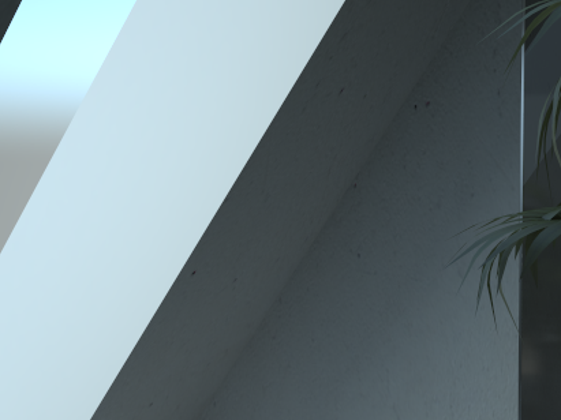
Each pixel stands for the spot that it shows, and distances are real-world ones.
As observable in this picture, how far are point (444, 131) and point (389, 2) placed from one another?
362 millimetres

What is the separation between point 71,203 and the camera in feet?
7.29

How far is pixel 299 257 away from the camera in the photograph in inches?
97.5

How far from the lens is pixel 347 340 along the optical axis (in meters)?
2.45

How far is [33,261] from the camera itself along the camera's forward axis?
227 centimetres

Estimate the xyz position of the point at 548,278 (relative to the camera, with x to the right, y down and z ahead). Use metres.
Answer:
(0.50, 0.13, 2.23)

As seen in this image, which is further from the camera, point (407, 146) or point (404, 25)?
point (407, 146)

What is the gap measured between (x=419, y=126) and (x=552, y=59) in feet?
0.95

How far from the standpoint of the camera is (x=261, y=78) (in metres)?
2.01

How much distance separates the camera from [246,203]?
2.13 meters

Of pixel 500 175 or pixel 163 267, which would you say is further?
pixel 500 175

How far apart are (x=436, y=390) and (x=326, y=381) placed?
0.80 ft

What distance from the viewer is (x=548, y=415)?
7.33 ft

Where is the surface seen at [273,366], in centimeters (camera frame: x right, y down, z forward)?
(-1, 33, 254)

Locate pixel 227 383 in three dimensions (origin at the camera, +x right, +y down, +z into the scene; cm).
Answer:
(-11, 37, 260)

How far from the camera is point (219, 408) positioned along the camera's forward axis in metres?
2.61

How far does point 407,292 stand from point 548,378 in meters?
0.33

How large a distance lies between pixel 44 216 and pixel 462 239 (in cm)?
78

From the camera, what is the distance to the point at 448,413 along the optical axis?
234 centimetres

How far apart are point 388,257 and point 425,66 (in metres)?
0.38

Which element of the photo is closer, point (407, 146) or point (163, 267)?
point (163, 267)
